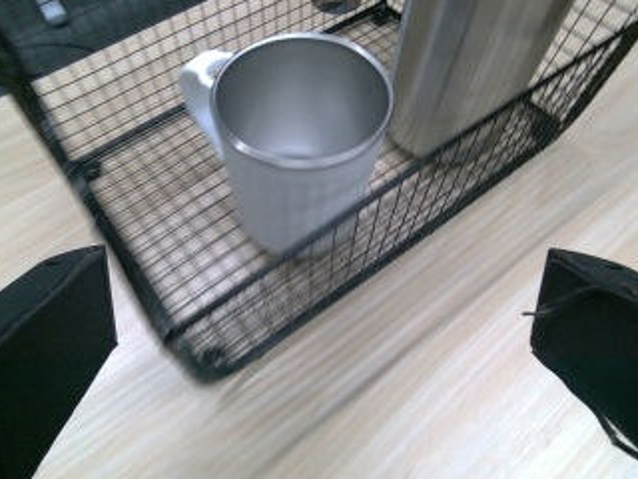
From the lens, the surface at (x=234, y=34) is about 15.7 in away.
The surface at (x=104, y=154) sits 12.6 in from the camera.
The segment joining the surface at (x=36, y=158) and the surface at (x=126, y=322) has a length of 6.5 in.
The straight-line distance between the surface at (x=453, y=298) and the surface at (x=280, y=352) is 4.4 in.
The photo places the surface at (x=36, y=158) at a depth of 12.7 in.
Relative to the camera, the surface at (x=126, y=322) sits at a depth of 10.3 in.
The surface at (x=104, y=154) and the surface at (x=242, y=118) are 5.7 in apart.
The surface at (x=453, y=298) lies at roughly 10.9 in from the camera.
